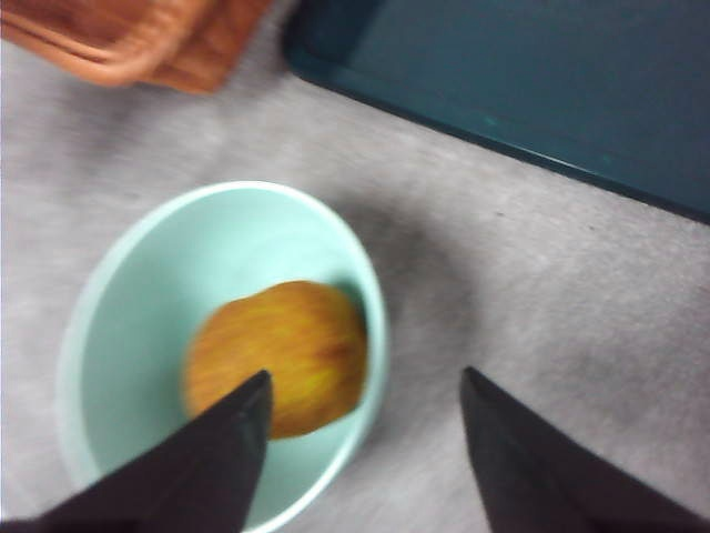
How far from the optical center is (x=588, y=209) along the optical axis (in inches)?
7.66

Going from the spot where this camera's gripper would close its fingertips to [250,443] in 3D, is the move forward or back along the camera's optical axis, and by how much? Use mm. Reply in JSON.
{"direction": "back", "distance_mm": 19}

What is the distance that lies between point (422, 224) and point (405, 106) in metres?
0.057

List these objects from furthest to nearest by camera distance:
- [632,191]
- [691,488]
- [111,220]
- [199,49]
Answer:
[111,220] → [199,49] → [632,191] → [691,488]

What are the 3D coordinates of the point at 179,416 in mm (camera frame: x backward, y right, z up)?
(-206, -76, -62)

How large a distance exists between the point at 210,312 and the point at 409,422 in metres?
0.097

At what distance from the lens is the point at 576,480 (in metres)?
0.074

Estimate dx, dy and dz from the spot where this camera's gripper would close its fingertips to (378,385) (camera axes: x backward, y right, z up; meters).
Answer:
(-0.033, 0.004, -0.008)

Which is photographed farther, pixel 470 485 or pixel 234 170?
pixel 234 170

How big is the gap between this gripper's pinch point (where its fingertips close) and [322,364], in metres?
0.048

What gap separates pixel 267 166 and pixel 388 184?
0.066 meters

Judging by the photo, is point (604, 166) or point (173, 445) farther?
point (604, 166)

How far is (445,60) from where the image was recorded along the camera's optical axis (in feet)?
0.758

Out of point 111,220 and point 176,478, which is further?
point 111,220

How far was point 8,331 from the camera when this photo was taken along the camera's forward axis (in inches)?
10.93

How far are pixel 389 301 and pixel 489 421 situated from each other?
0.115 m

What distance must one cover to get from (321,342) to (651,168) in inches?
5.42

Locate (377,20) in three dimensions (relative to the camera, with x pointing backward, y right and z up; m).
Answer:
(-0.251, 0.007, 0.122)

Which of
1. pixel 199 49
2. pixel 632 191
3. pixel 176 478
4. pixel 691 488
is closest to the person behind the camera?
pixel 176 478

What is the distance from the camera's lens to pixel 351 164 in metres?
0.236

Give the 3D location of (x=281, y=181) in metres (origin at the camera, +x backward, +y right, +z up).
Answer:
(-0.246, -0.041, 0.041)

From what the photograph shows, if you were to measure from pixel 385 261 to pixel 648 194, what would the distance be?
103 millimetres

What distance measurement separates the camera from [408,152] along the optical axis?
228 mm

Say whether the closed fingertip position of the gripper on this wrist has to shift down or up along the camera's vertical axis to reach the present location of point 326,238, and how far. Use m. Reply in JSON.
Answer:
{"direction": "up", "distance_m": 0.040}

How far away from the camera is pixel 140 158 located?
0.283m

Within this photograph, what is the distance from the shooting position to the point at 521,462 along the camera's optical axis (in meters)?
0.084

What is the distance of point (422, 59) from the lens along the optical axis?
235 millimetres
